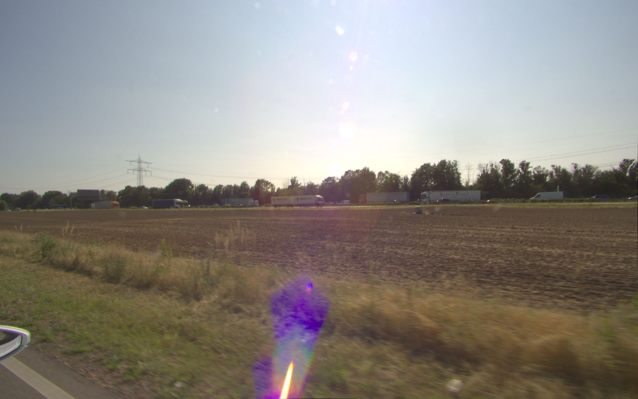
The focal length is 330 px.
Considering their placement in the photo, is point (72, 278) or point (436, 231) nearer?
point (72, 278)

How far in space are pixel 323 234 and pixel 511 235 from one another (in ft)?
30.5

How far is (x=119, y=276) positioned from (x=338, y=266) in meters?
5.38

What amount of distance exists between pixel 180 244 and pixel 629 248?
59.9ft

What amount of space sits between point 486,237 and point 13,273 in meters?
16.6

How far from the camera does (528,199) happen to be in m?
78.2

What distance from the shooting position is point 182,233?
19.3 metres

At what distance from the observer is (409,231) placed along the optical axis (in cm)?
1772

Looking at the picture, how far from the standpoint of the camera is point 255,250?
12.8 metres

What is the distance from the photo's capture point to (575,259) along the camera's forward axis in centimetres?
975

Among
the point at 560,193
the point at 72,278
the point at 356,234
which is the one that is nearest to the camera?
the point at 72,278

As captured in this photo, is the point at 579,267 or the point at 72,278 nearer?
the point at 72,278

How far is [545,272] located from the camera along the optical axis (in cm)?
821

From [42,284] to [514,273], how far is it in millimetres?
10554

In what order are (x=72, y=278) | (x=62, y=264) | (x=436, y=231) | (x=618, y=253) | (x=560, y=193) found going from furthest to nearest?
(x=560, y=193), (x=436, y=231), (x=618, y=253), (x=62, y=264), (x=72, y=278)

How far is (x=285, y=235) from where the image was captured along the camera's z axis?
17107 mm

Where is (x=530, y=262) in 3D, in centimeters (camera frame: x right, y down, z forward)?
(609, 157, 941)

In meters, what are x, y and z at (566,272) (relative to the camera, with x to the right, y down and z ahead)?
(6.17, 1.60, 8.15)

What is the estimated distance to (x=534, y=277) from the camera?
7.86m

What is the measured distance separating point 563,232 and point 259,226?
18312 mm

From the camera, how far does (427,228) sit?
752 inches

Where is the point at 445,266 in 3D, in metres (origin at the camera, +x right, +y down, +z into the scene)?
(3.51, 1.63, 9.08)

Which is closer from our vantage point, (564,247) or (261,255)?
(261,255)
